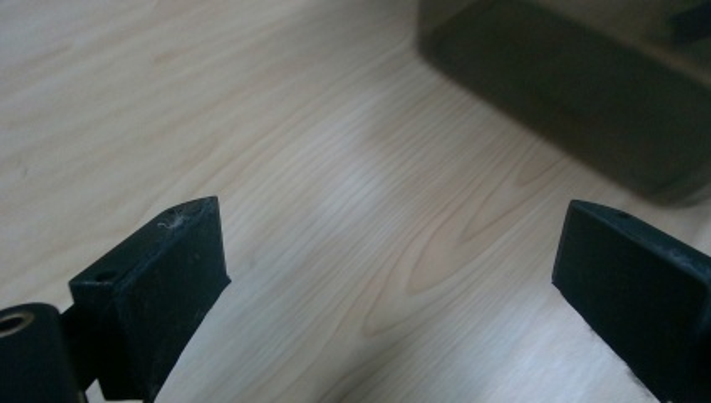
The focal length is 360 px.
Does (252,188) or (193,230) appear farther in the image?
(252,188)

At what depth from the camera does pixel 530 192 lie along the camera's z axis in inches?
7.84

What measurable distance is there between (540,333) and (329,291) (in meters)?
0.097

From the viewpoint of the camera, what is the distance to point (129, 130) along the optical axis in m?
0.216

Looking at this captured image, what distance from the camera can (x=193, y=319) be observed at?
0.077 meters

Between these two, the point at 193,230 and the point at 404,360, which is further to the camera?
the point at 404,360

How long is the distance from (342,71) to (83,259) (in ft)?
0.603

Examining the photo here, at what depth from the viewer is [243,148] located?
211mm

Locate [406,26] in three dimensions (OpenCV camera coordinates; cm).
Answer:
(4.0, -13.0, 27.0)

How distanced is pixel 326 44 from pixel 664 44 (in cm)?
24.7

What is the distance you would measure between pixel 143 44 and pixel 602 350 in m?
0.328

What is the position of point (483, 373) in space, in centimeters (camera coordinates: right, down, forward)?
(5.5, 7.4, 15.4)

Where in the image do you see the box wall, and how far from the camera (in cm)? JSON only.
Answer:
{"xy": [587, 101], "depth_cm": 23.4}

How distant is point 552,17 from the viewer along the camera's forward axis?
0.279 metres

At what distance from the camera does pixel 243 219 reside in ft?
0.618

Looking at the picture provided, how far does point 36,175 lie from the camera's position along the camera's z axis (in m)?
0.198

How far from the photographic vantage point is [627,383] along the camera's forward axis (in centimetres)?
15.2
